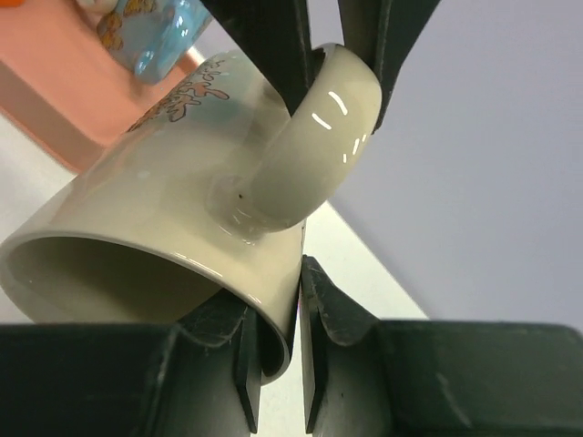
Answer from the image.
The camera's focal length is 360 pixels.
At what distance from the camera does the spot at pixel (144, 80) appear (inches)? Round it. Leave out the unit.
14
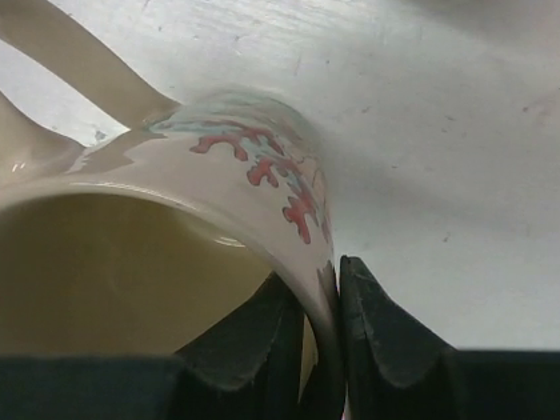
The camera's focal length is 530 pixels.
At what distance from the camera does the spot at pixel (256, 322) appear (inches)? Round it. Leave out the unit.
4
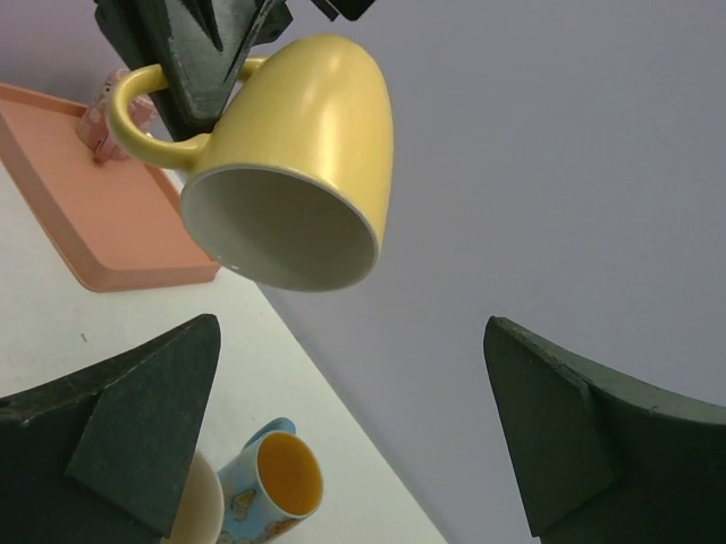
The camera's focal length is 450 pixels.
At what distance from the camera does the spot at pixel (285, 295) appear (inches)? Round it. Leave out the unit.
33
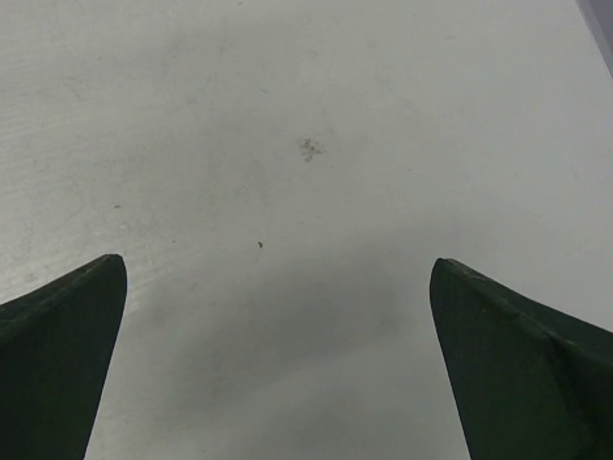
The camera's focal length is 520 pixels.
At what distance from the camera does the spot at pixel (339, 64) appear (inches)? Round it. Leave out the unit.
10
